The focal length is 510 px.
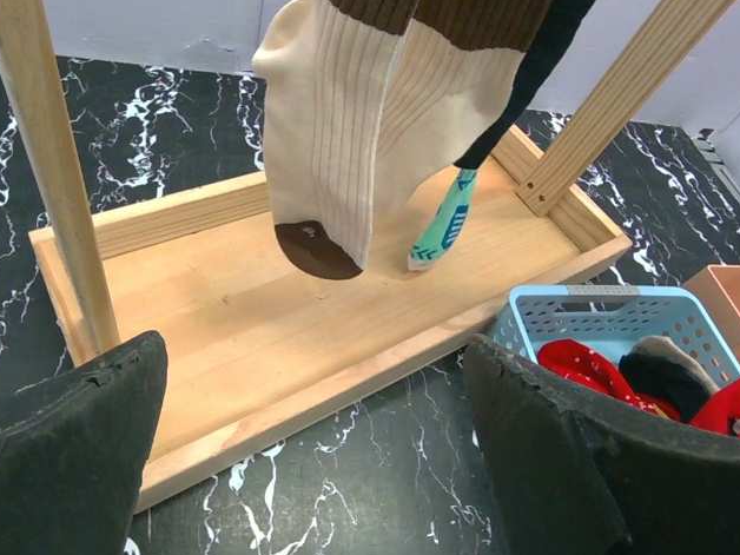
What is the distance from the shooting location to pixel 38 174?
0.196m

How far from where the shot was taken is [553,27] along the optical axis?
0.305m

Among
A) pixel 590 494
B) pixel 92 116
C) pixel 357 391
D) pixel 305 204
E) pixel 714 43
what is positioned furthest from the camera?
pixel 714 43

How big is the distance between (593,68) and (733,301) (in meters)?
0.394

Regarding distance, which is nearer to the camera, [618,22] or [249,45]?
[249,45]

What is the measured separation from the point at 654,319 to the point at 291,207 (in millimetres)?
417

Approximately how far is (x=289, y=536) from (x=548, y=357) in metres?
0.297

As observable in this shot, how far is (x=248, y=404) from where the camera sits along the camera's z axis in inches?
16.25

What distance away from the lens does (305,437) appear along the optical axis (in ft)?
1.370

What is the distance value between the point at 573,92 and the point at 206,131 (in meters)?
0.560

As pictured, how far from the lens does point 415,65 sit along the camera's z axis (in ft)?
1.032

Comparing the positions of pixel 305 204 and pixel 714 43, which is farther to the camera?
pixel 714 43

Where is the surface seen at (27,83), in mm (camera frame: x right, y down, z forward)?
(-115, -66, 161)

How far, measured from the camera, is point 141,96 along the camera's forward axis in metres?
0.594

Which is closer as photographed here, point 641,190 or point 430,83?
point 430,83

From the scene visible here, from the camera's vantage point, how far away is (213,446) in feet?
1.120

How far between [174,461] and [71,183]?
20.5 cm

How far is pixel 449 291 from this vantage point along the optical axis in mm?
543

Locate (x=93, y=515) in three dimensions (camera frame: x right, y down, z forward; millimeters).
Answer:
(-55, 48, 96)

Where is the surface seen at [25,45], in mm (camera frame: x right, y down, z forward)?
(-109, -74, 151)

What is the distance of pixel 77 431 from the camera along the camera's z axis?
0.089 metres

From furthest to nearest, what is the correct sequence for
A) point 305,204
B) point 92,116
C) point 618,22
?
1. point 618,22
2. point 92,116
3. point 305,204

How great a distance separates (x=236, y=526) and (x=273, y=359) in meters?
0.136
